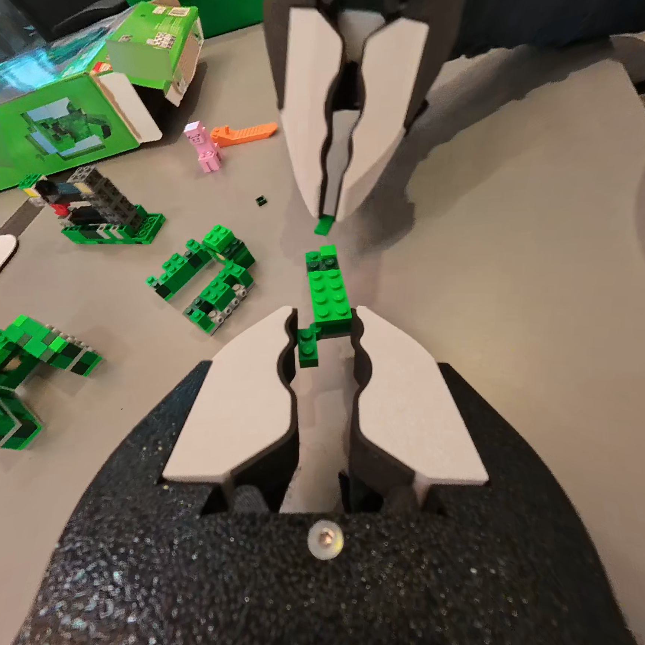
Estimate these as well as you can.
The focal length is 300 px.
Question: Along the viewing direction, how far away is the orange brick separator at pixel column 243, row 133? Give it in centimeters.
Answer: 31.6

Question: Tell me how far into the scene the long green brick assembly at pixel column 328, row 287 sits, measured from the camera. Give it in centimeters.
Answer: 13.9

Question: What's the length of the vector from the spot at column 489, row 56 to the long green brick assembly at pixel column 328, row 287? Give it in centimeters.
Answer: 31.3

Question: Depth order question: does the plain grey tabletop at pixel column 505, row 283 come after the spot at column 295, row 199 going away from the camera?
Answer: No.

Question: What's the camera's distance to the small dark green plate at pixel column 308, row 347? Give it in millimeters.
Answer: 120

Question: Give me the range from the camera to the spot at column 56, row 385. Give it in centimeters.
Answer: 20.9

